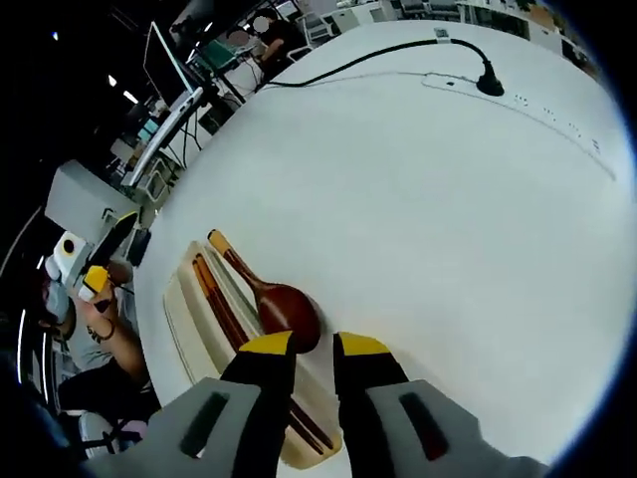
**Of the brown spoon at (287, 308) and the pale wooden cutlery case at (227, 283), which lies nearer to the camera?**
the brown spoon

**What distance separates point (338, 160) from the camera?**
about 18.9 cm

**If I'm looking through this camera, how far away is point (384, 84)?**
about 21.9 cm

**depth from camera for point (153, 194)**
about 194.3 cm

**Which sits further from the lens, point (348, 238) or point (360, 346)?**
point (348, 238)

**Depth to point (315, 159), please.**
about 20.6 cm

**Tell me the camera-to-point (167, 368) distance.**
about 18.5 cm

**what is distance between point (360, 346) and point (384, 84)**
about 30.0 cm

